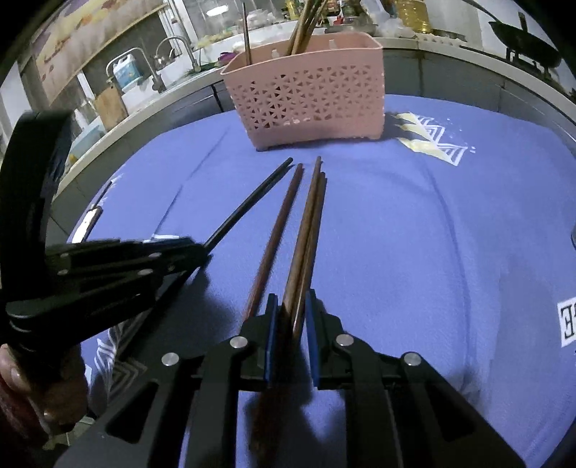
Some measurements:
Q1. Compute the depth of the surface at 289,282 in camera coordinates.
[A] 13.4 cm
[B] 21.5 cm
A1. [A]

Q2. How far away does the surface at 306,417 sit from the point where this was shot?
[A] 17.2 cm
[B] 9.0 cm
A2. [B]

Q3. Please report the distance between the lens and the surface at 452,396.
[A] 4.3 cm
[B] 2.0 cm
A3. [A]

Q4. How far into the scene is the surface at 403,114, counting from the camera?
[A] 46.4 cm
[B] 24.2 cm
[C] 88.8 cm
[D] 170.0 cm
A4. [B]

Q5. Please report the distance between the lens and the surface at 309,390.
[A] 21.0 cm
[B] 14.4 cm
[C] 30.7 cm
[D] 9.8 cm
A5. [D]

